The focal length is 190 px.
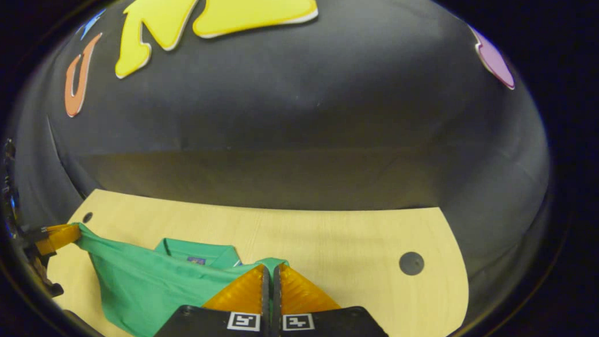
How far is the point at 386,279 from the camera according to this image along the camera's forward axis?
8.48 inches

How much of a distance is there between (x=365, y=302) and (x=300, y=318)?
8.47 inches

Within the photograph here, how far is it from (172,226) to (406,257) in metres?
0.46

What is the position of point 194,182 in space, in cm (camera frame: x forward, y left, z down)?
(30.0, 19.4, 2.6)

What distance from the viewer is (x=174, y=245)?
0.25 meters

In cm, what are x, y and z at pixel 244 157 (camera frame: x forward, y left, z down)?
(25.6, 7.9, -1.8)

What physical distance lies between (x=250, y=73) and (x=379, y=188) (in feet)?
0.92

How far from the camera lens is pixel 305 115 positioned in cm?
20.8

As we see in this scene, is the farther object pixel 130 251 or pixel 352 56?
pixel 130 251

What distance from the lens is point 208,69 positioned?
0.568 ft

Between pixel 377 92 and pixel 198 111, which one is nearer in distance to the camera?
pixel 377 92

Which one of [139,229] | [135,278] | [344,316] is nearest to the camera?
[344,316]

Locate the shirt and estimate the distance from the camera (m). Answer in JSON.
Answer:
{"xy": [152, 288], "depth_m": 0.153}

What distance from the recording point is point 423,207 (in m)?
0.35

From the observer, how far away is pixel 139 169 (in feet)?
0.91

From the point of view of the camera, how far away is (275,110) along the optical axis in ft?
0.67

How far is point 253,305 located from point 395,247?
29.5cm

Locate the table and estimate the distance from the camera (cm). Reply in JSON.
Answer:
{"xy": [341, 242], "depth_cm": 28.8}

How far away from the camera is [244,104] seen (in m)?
0.20

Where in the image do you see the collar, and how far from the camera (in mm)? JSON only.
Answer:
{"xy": [198, 255], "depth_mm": 246}
